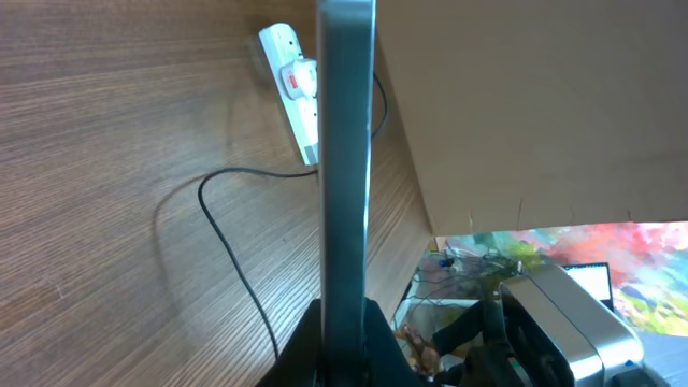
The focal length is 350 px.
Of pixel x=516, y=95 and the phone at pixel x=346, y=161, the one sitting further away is pixel x=516, y=95.
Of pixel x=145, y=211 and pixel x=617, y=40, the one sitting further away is pixel x=617, y=40.
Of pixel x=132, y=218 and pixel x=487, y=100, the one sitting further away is pixel x=487, y=100.
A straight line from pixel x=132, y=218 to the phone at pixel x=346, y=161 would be 33 cm long.
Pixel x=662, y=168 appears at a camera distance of 67 cm.
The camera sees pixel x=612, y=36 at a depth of 61 cm.
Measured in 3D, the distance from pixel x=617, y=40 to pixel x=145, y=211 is 78 cm.
